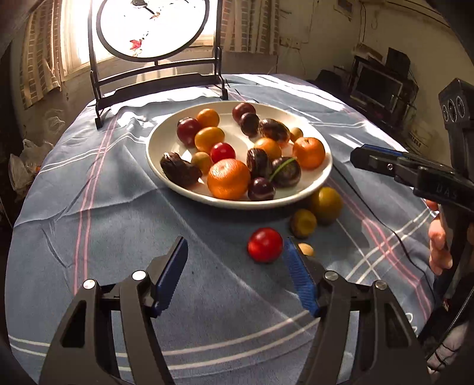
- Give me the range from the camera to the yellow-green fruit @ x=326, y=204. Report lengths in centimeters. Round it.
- 17 cm
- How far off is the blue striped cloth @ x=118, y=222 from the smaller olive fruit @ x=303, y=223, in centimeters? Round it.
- 19 cm
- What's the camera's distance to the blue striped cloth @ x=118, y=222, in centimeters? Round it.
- 17 cm
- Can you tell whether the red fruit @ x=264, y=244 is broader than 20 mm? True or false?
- true
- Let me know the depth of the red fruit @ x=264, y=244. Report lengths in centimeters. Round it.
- 14 cm
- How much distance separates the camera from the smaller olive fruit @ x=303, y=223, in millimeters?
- 162 mm
